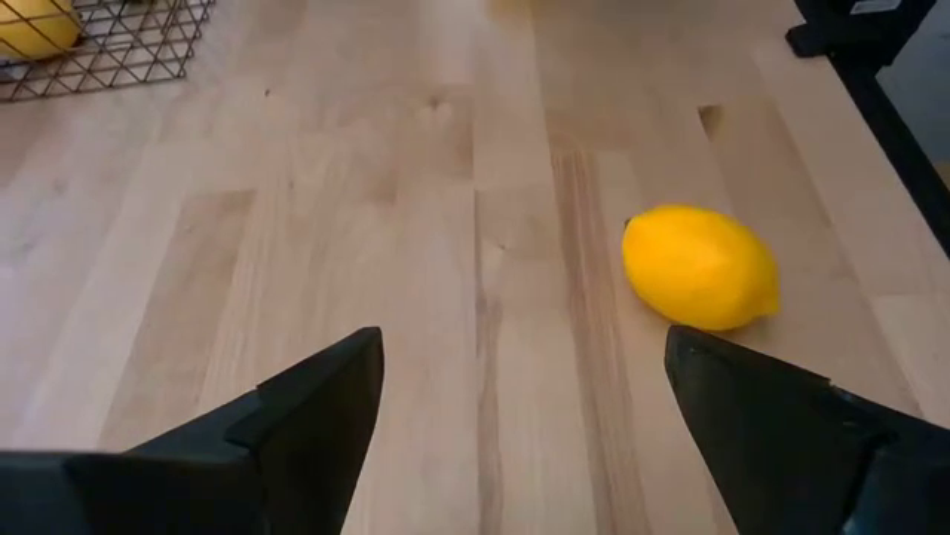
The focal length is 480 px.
| the lemon @ (699, 268) L-R distance from jaws | 8.0cm to the right |
| the lemon @ (699, 268) forward separation from the jaw tips along the gripper's pointing direction | 8.9cm |
